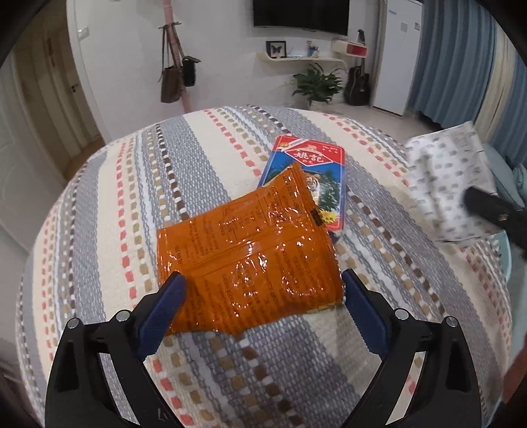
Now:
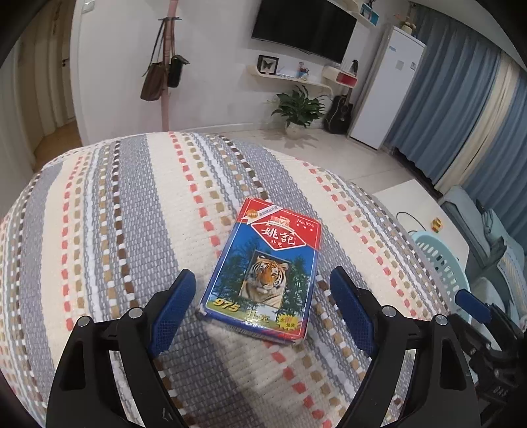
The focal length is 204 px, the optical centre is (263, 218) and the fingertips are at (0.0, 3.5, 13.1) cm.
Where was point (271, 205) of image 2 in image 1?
[299, 138]
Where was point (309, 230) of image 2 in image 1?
[334, 152]
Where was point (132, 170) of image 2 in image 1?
[176, 138]
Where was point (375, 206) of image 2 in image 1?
[395, 142]
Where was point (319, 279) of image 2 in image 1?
[351, 194]
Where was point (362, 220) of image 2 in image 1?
[383, 152]
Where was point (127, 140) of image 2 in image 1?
[165, 122]
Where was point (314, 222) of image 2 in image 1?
[337, 147]
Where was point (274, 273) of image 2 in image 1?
[308, 180]
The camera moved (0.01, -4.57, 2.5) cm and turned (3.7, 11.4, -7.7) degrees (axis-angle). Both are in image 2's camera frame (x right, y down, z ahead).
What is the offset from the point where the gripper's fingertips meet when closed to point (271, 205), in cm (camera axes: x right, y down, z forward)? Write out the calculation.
Same point in image 1: (299, 138)
Lens distortion: too large to triangulate
Depth by eye ≈ 14.5 cm
Right of the camera = (x − centre x) × depth ÷ focal length = (271 − 263) × 14.5 ÷ 204 = 0.6 cm
Down from the camera = (y − centre y) × depth ÷ focal length = (205 − 218) × 14.5 ÷ 204 = -0.9 cm
From the fingertips = (right, down, depth) − fingertips = (0.6, -0.9, 14.5) − (0.0, 3.5, 13.1) = (0.6, -4.4, 1.4) cm
Between the fingers? no
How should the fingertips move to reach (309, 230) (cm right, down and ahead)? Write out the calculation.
Same point in image 1: (334, 152)
Lens distortion: too large to triangulate
Depth by eye ≈ 13.9 cm
Right of the camera = (x − centre x) × depth ÷ focal length = (309 − 263) × 13.9 ÷ 204 = 3.1 cm
Down from the camera = (y − centre y) × depth ÷ focal length = (230 − 218) × 13.9 ÷ 204 = 0.8 cm
From the fingertips = (right, down, depth) − fingertips = (3.1, 0.8, 13.9) − (0.0, 3.5, 13.1) = (3.1, -2.7, 0.8) cm
Between the fingers? no
